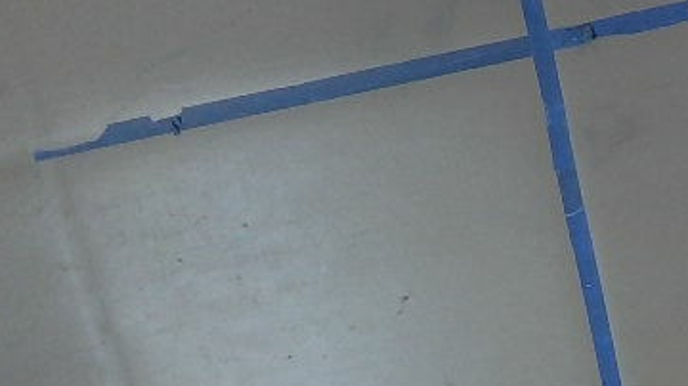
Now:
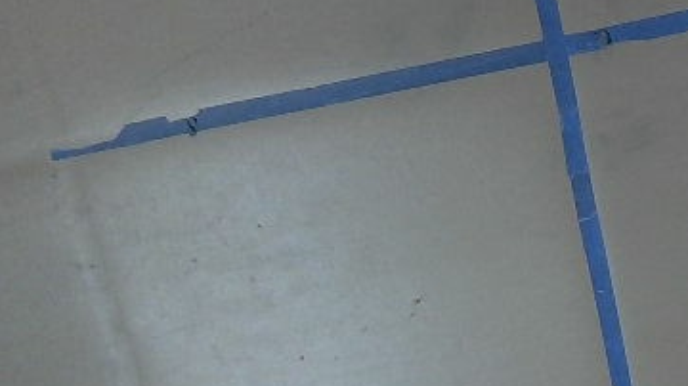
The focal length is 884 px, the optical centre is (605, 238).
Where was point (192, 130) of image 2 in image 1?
[176, 130]
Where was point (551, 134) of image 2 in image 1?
[537, 129]
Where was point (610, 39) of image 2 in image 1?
[595, 33]
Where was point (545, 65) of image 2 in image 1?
[530, 60]
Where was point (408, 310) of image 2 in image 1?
[395, 307]
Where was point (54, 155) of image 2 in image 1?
[38, 156]
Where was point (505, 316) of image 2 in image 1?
[493, 312]
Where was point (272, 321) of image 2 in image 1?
[259, 321]
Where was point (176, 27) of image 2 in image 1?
[159, 26]
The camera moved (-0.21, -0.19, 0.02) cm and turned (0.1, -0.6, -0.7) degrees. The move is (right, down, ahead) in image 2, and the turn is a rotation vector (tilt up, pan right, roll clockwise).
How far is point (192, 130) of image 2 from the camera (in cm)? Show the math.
In image 1: (176, 130)
Lens distortion: small
Without the rotation = (176, 130) rotated by (-0.1, 0.6, 0.7) degrees = (189, 127)
Shift in x = 189 − 192 = -3 px, too small to triangulate
Depth by eye ≈ 42.8 cm
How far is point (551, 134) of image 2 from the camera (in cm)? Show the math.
In image 1: (537, 129)
Lens distortion: small
Without the rotation = (537, 129) rotated by (-0.1, 0.6, 0.7) degrees = (548, 130)
Shift in y = 130 − 134 = -4 px, too small to triangulate
Depth by eye ≈ 43.5 cm
